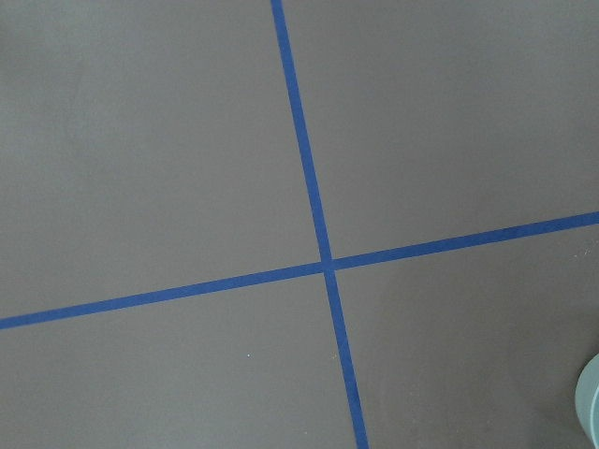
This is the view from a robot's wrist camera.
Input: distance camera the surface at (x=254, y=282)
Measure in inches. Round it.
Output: about 16 inches
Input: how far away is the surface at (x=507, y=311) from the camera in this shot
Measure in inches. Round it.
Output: about 15 inches
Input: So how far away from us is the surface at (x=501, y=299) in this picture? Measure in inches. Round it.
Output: about 15 inches
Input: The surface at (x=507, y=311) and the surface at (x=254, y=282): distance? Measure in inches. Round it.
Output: about 9 inches
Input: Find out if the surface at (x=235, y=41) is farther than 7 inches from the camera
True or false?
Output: true
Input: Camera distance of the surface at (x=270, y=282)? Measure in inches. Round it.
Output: about 16 inches
